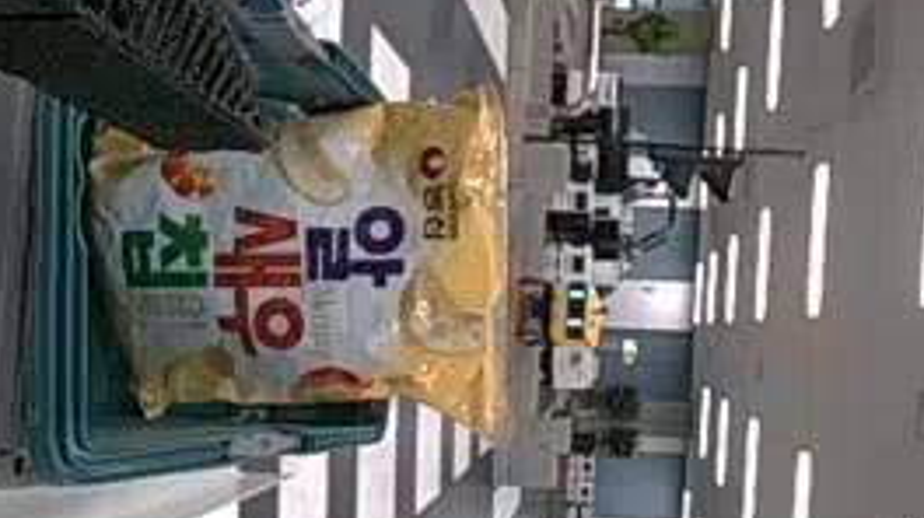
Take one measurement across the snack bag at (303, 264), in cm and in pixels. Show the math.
True size ≈ 21.4 cm
Edge pixels: (107, 269), (502, 260)
Size in the image = √((502 - 107)² + (269 - 260)²) = 395 px
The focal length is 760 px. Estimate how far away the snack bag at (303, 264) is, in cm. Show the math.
Distance = focal length · true size / size in the image = 760 · 21.4 / 395 = 41.2 cm
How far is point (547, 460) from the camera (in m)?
6.842
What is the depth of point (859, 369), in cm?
516.0
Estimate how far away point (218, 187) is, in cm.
39.9
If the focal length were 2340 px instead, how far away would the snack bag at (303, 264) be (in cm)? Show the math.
Distance = focal length · true size / size in the image = 2340 · 21.4 / 395 = 126.8 cm
